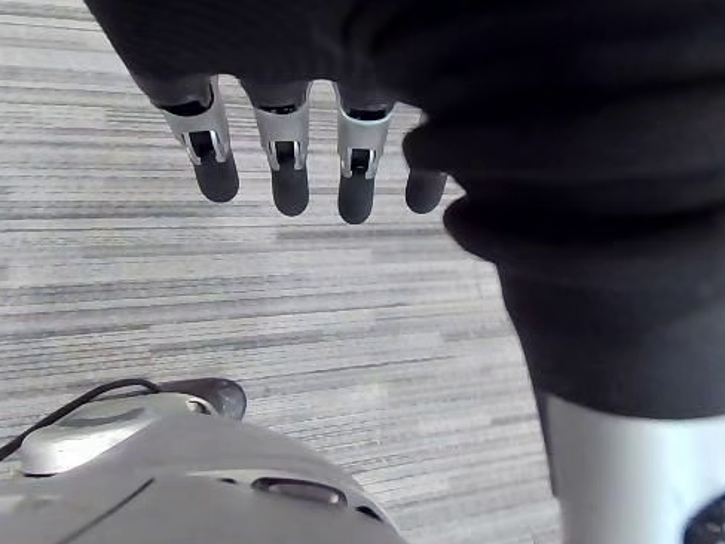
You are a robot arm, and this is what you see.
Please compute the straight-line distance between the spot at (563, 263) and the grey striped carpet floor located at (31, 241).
60.7 centimetres
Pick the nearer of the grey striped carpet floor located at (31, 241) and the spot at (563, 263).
The spot at (563, 263)
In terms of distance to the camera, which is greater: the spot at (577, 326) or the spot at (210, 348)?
The spot at (210, 348)
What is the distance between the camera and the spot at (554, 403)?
7.9 centimetres
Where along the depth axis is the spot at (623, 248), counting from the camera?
6.1 centimetres
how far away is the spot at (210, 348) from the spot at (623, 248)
53.4 centimetres
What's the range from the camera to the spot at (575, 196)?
6.5 centimetres
